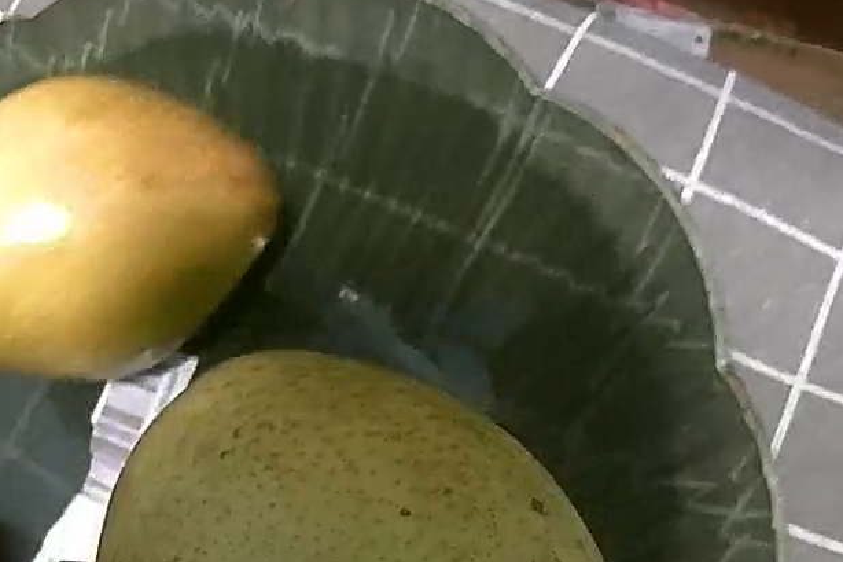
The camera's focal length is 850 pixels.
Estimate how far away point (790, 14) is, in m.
0.513
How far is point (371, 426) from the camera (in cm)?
9.0
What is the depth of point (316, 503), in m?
0.084
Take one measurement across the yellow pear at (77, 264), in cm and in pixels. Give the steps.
Real size ~ 6.2 cm
Edge pixels: (60, 379), (107, 76)
Size in the image = sqrt((107 - 60)**2 + (379 - 76)**2) = 307 px
